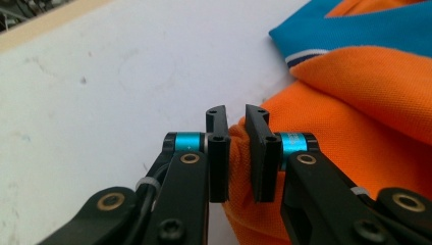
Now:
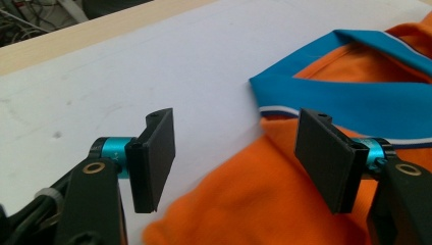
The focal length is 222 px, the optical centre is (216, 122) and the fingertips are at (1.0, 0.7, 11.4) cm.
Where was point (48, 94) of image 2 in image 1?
[70, 49]
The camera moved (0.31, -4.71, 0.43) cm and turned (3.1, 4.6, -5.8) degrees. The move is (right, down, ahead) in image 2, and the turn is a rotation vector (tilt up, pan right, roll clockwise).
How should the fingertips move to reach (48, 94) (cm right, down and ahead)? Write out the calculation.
Same point in image 1: (70, 49)
Lens distortion: small
With the camera's turn undone = (70, 49) rotated by (-3.1, -4.6, 5.8) degrees = (54, 43)
Parallax in y = 43 - 94 = -51 px
Pixels from centre = 43 - 122 = -79 px
Depth = (focal length * move down - pixels from centre * move ahead) / parallax = (222 * (-4.71) - (-79) * 0.43) / (-51) = (-1045.62 - (-33.97)) / (-51) = -1011.65 / (-51) = 19.8 cm
Right of the camera ≈ -15.1 cm
Down from the camera ≈ -2.6 cm
Offset = (right, down, depth) - fingertips = (-15.1, -2.6, 19.8) - (1.0, 0.7, 11.4) = (-16.1, -3.3, 8.4) cm
If I closed now, would that point be between the fingertips? no
